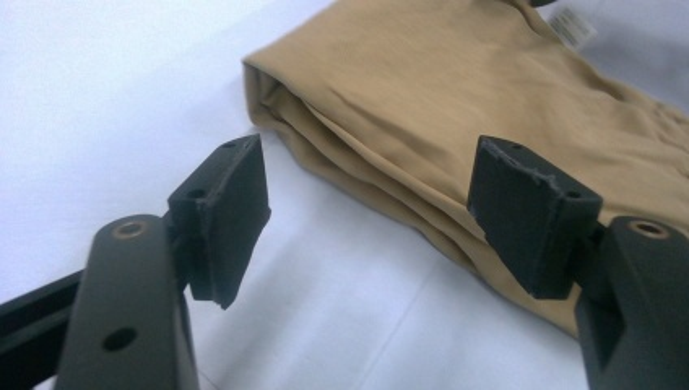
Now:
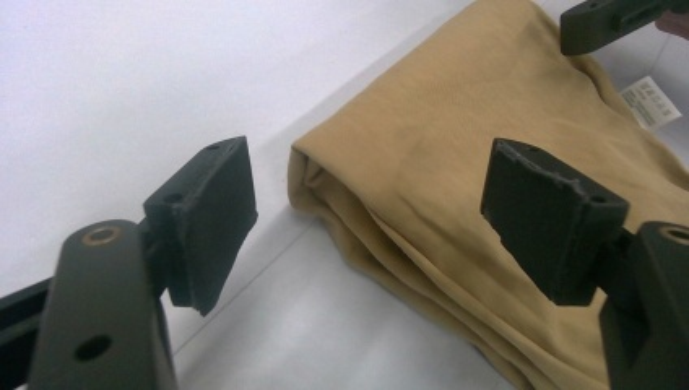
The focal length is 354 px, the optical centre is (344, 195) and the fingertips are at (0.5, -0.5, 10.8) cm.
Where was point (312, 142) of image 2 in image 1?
[258, 55]
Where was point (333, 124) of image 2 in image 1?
[279, 43]
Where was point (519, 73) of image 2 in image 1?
[450, 7]
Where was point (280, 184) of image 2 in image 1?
[241, 109]
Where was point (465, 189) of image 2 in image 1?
[397, 92]
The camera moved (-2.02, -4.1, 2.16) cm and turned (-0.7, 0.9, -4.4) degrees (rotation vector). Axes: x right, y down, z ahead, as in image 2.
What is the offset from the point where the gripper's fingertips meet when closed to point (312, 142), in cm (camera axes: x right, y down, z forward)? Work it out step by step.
Match in image 1: (258, 55)
Lens distortion: small
Without the rotation = (258, 55) rotated by (0.7, -0.9, 4.4) degrees = (263, 43)
Shift in y = 43 - 142 = -99 px
Pixels from centre = 43 - 195 = -152 px
Depth = (focal length · move down - pixels from centre · move ahead) / shift = (354 · (-4.1) - (-152) · 2.16) / (-99) = (-1451.4 - (-328.32)) / (-99) = -1123.08 / (-99) = 11.3 cm
Right of the camera = (x - centre x) · depth / focal length = (312 - 344) · 11.3 / 354 = -1.0 cm
Down from the camera = (y - centre y) · depth / focal length = (142 - 195) · 11.3 / 354 = -1.7 cm
From the fingertips = (right, down, depth) - fingertips = (-1.0, -1.7, 11.3) - (0.5, -0.5, 10.8) = (-1.5, -1.2, 0.5) cm
Between the fingers? maybe
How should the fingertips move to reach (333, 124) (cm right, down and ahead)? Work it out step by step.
Match in image 1: (279, 43)
Lens distortion: small
Without the rotation = (279, 43) rotated by (0.7, -0.9, 4.4) degrees = (285, 33)
Shift in y = 33 - 124 = -91 px
Pixels from centre = 33 - 195 = -162 px
Depth = (focal length · move down - pixels from centre · move ahead) / shift = (354 · (-4.1) - (-162) · 2.16) / (-91) = (-1451.4 - (-349.92)) / (-91) = -1101.48 / (-91) = 12.1 cm
Right of the camera = (x - centre x) · depth / focal length = (333 - 344) · 12.1 / 354 = -0.4 cm
Down from the camera = (y - centre y) · depth / focal length = (124 - 195) · 12.1 / 354 = -2.4 cm
From the fingertips = (right, down, depth) - fingertips = (-0.4, -2.4, 12.1) - (0.5, -0.5, 10.8) = (-0.9, -1.9, 1.3) cm
Between the fingers? no
